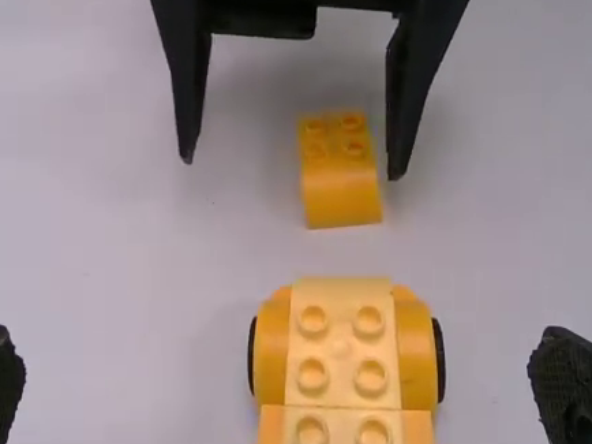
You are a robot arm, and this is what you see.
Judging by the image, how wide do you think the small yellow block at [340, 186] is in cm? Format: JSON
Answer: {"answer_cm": 3.1}
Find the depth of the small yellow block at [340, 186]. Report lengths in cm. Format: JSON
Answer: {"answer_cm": 22.0}
